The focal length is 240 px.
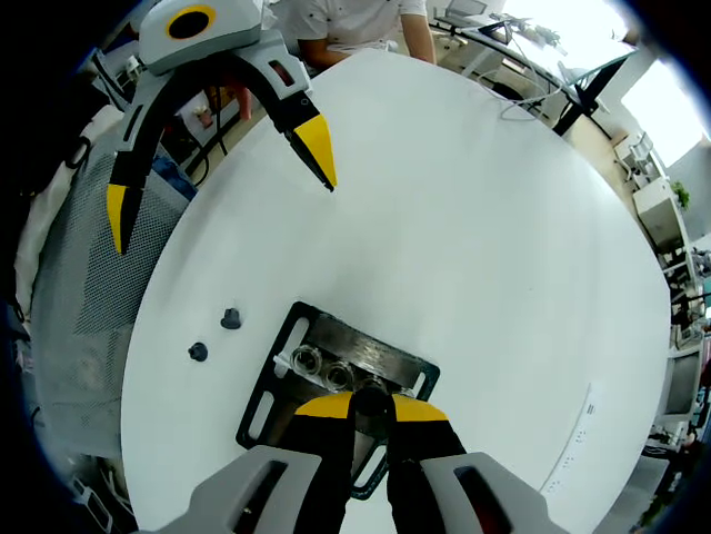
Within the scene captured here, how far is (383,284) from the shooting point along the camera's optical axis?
0.206m

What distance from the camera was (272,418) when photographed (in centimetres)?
16.9

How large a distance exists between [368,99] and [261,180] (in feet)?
0.637

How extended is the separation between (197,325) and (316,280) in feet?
0.428

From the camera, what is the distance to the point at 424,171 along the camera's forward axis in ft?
0.776

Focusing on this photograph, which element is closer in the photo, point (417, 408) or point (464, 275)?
point (417, 408)

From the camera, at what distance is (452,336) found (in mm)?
199

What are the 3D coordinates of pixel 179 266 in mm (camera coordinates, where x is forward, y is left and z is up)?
(195, 202, 17)

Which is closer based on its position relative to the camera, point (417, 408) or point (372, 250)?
point (417, 408)

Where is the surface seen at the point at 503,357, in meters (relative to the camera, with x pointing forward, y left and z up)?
(0.198, -0.136, -0.075)

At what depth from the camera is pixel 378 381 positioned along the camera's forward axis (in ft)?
0.455

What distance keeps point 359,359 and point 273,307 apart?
0.094m

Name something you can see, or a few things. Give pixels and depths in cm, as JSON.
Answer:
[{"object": "dark rubber stopper", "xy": [369, 403], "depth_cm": 11.4}, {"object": "vials", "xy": [318, 365], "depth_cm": 13.9}]

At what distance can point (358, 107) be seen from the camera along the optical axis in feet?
0.841

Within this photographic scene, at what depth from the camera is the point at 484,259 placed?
0.218 metres

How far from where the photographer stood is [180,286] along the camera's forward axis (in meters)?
0.191

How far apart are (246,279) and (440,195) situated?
21.3cm

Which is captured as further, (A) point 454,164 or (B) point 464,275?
(A) point 454,164
